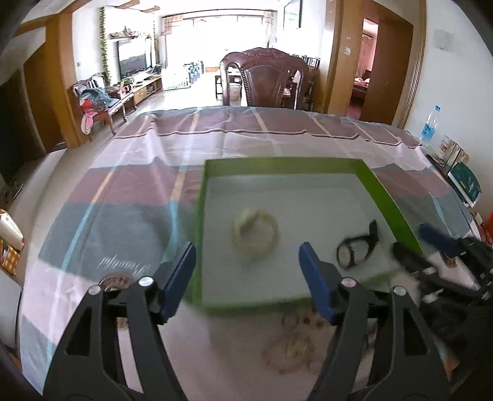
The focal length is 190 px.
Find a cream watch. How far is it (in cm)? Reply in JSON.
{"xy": [255, 231], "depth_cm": 26.6}
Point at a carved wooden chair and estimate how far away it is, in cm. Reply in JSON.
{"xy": [265, 80], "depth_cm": 81.7}
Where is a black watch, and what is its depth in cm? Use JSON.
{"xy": [357, 247], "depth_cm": 24.4}
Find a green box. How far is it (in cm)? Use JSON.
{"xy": [199, 222], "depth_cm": 20.2}
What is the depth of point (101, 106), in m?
1.851
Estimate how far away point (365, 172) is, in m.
0.288
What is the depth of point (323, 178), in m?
0.316
